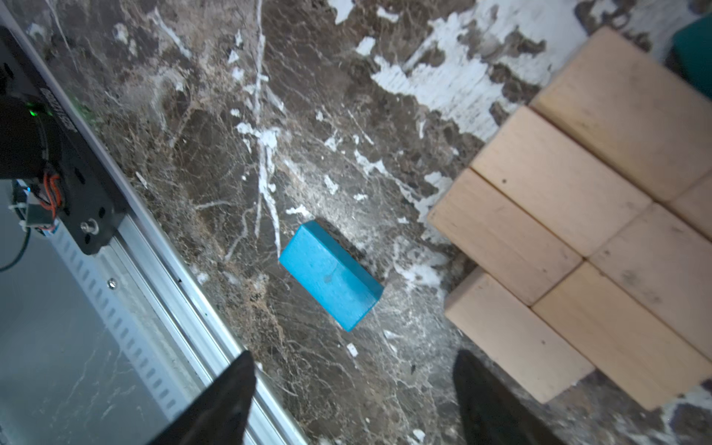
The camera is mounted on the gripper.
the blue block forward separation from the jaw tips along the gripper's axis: 5 cm
